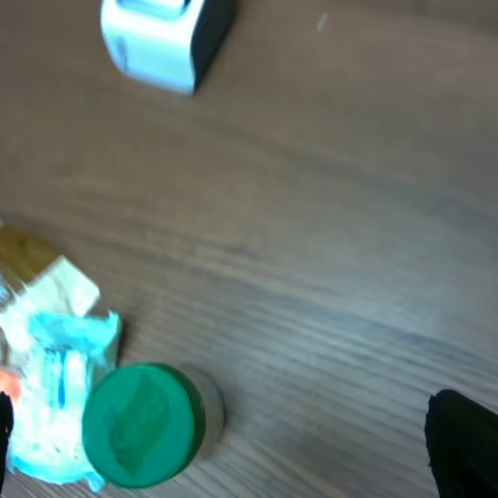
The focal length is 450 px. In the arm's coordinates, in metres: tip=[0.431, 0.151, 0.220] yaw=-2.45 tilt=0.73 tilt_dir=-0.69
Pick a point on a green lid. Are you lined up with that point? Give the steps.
Green lid: pixel (143, 414)
Spot straight below the gripper: (282, 389)
Offset right in the picture ≈ -0.071 m
Offset up in the picture ≈ -0.013 m
Picture right, in the arm's axes = (cos(yaw), sin(yaw)) = (cos(-2.45), sin(-2.45)) = (-0.770, -0.638)
Picture up, in the arm's axes = (-sin(yaw), cos(yaw)) = (0.638, -0.770)
Move = offset right × picture right + offset up × picture up = -0.071 × (-0.770, -0.638) + (-0.013) × (0.638, -0.770) = (0.046, 0.055) m
New position = tip + move = (0.431, 0.151) + (0.046, 0.055) = (0.477, 0.206) m
Length of the move = √(0.046² + 0.055²) = 0.072 m
Lined up (within 0.02 m)? 0.072 ≥ 0.02, so no
